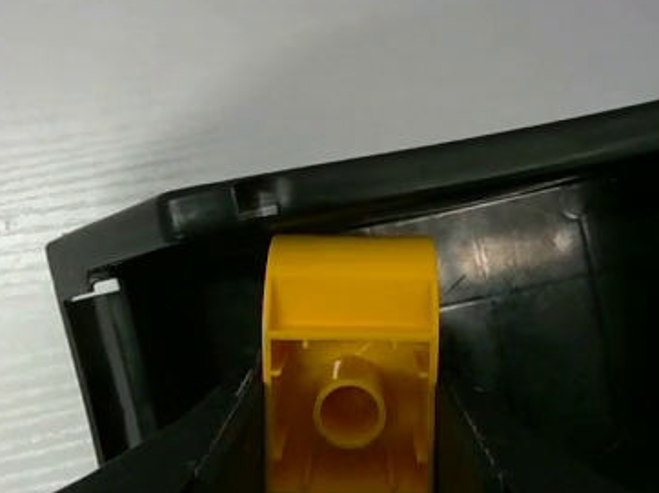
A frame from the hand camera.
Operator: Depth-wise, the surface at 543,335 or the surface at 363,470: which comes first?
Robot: The surface at 363,470
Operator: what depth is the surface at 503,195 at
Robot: Roughly 20.8 cm
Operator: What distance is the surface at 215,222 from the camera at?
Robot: Roughly 13.1 cm
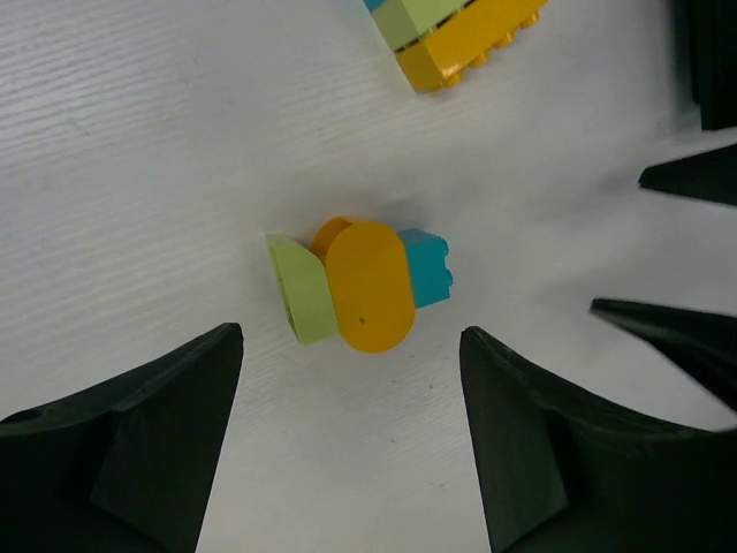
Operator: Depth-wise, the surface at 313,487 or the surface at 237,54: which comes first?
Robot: The surface at 237,54
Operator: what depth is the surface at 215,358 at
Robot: Roughly 12.5 cm
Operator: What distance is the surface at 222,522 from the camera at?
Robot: Roughly 24.3 cm
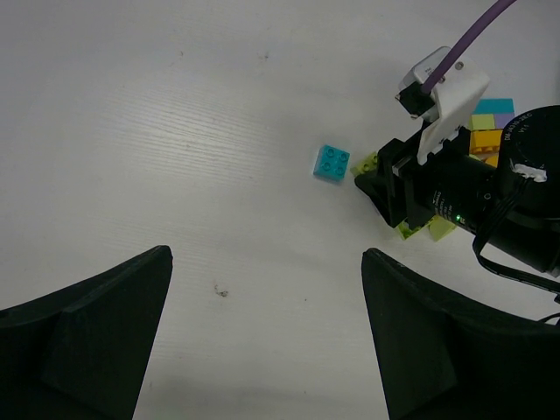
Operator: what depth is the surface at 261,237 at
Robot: Roughly 37.8 cm
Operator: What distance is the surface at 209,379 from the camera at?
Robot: Roughly 35.7 cm
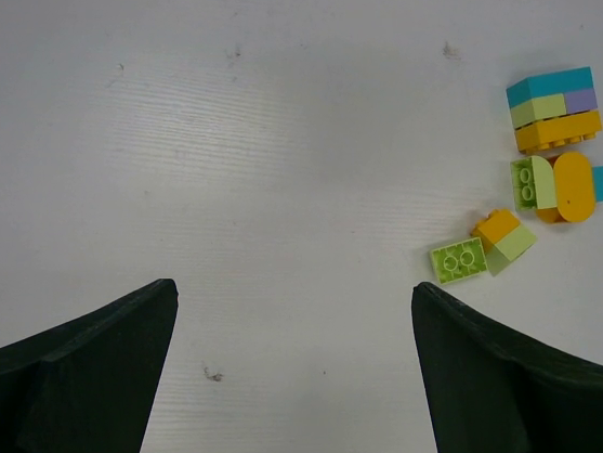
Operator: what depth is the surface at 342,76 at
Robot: Roughly 37.3 cm
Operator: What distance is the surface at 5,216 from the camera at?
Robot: Roughly 33.3 cm
